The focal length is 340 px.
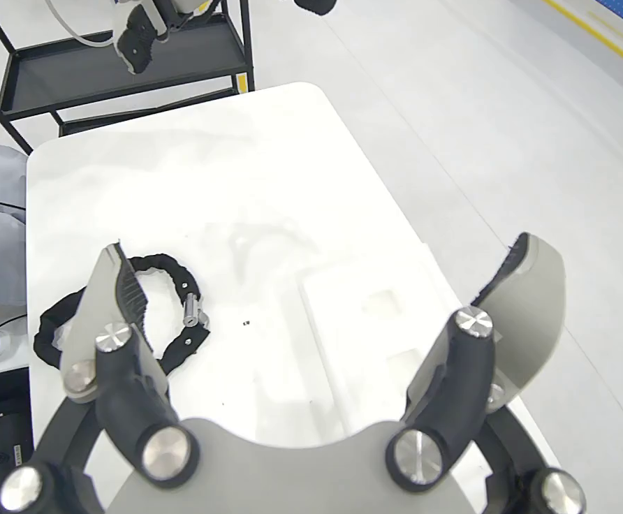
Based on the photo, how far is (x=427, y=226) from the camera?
1.29 m

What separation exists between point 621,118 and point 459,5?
4.056 feet

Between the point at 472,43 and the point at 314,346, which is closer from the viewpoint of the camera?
the point at 314,346

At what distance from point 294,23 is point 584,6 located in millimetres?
2120

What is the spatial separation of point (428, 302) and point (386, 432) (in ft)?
1.47

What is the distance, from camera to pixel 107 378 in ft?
0.25

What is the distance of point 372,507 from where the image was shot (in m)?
0.06

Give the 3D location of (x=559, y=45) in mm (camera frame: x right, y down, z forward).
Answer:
(1582, -1338, 1922)

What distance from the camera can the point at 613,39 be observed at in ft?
6.31

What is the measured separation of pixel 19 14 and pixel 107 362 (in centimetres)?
293.4

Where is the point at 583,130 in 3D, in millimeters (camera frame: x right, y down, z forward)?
(1382, -634, 1593)

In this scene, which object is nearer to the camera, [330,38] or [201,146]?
[201,146]

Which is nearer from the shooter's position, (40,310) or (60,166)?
(40,310)

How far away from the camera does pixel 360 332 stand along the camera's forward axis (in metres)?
0.46

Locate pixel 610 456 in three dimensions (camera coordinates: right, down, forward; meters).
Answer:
(0.903, 0.610, 0.997)

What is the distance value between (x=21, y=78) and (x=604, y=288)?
215.5 cm

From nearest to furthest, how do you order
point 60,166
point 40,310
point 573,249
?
point 40,310 → point 60,166 → point 573,249

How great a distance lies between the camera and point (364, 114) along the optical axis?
1.53m

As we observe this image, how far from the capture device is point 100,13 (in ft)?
6.01

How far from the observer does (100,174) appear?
57.1 cm

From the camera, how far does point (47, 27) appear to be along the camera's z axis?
1.73 metres

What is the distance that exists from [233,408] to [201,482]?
0.42 metres

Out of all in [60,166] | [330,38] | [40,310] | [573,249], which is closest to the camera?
[40,310]
